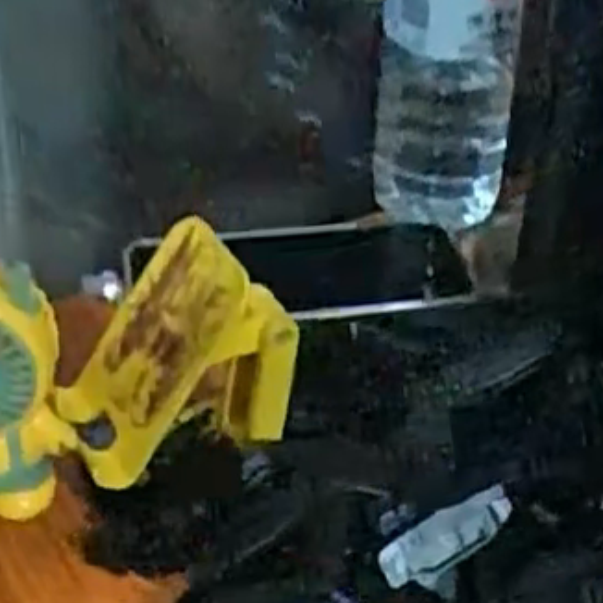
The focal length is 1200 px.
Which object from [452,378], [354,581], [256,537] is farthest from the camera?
[452,378]

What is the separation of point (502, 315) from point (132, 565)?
0.20 m

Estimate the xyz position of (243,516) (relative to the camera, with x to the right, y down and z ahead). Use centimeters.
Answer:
(-2.2, 8.0, 44.3)

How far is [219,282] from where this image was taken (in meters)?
0.42

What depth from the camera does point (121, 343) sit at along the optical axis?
442 millimetres

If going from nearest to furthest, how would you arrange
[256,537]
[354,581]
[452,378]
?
[354,581] < [256,537] < [452,378]

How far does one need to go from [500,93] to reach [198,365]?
28.0 cm

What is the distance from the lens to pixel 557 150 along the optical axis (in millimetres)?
625

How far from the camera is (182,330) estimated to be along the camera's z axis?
42.4 centimetres

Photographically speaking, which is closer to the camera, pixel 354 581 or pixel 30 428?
pixel 354 581

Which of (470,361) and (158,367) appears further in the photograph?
(470,361)

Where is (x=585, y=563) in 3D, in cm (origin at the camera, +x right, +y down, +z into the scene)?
(9.2, 8.5, 38.0)

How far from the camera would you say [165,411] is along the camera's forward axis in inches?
16.54

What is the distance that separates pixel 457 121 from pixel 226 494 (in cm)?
26.0

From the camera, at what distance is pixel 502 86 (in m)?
0.62

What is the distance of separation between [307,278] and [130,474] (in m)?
0.22

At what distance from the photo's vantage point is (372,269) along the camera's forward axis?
0.62 meters

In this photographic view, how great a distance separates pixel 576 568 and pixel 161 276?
179 millimetres

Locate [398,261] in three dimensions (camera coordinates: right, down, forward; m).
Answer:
(0.050, -0.020, 0.616)

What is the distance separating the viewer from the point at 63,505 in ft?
1.53

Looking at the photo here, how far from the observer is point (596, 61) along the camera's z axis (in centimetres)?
60.8

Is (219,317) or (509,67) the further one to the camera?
(509,67)

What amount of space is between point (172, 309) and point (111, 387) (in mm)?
40
